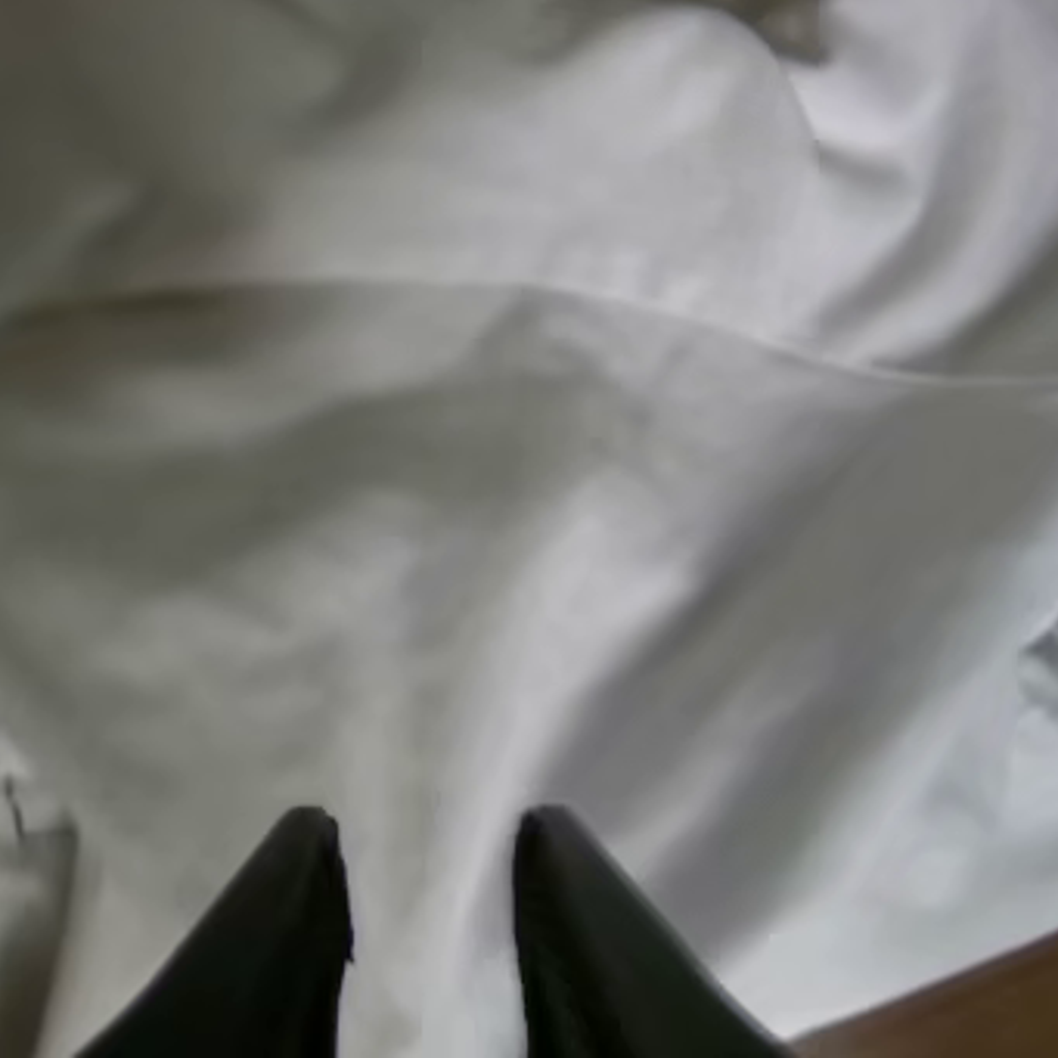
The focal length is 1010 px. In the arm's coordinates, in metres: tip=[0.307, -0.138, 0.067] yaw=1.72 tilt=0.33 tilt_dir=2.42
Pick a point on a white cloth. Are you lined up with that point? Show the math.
White cloth: at (501, 376)
Going straight down, the gripper lands at: (311, 608)
Offset right in the picture: about 0.032 m
Offset up in the picture: about 0.036 m
Picture right, in the arm's axes = (cos(yaw), sin(yaw)) = (cos(1.72), sin(1.72)) = (-0.149, 0.989)
Picture up, in the arm's axes = (-sin(yaw), cos(yaw)) = (-0.989, -0.149)
Move = offset right * picture right + offset up * picture up = 0.032 * (-0.149, 0.989) + 0.036 * (-0.989, -0.149) = (-0.040, 0.026) m
Target = tip + move = (0.307, -0.138) + (-0.040, 0.026) = (0.267, -0.112) m
Length of the move = sqrt((-0.040)^2 + 0.026^2) = 0.048 m
Lined up (within 0.02 m)? 0.048 >= 0.02, so no
